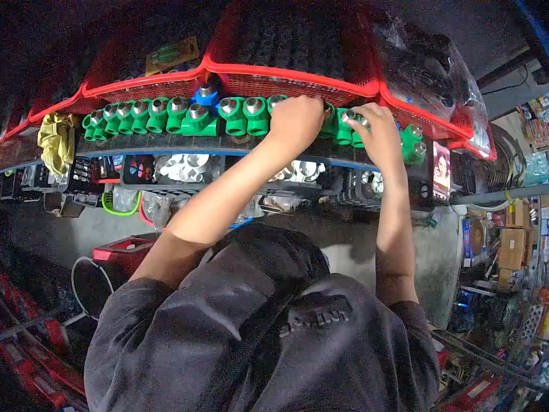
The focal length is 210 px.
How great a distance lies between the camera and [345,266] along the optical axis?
1319mm

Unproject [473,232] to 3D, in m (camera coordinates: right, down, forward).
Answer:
(1.918, 0.229, 1.342)

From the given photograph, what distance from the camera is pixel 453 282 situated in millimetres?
1418

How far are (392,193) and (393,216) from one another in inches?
1.52

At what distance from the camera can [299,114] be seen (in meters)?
0.256

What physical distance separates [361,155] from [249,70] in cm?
25.8

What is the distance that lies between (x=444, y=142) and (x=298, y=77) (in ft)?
1.424

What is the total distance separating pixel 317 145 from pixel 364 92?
134mm

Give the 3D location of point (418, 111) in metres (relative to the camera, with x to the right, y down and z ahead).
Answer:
(0.244, -0.164, 0.272)

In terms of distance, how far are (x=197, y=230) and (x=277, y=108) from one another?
196 millimetres

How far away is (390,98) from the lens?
0.272 meters

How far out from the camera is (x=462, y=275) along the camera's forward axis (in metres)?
1.417

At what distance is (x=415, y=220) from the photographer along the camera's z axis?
0.882 meters

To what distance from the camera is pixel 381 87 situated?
27.2cm

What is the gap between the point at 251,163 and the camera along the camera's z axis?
0.268 m

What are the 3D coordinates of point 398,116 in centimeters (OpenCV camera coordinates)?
(25.6, -18.9, 35.7)

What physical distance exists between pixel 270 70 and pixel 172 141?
0.726ft

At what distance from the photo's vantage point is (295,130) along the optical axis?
25.8 centimetres
